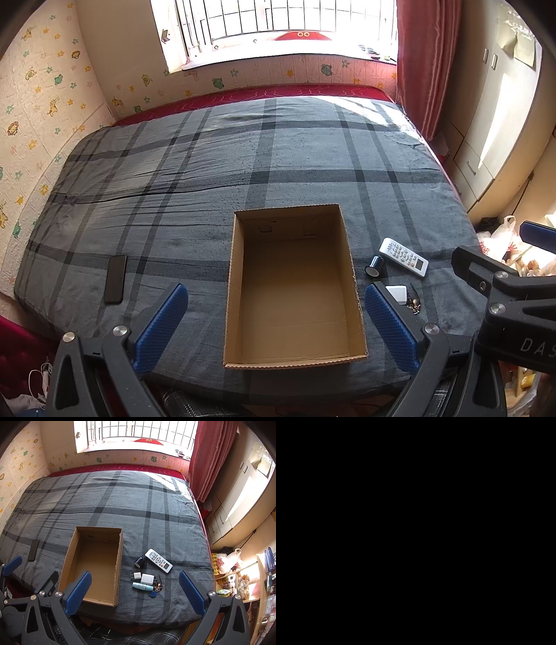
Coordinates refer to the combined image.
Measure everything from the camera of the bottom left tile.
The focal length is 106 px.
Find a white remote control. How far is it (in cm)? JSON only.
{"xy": [158, 560], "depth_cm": 46.8}
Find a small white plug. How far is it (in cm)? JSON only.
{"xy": [136, 575], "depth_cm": 42.7}
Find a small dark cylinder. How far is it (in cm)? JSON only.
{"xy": [139, 562], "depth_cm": 44.7}
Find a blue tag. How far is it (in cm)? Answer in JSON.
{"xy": [152, 593], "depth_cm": 40.4}
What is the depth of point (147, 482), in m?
0.790
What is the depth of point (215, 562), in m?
1.002
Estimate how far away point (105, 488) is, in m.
0.737
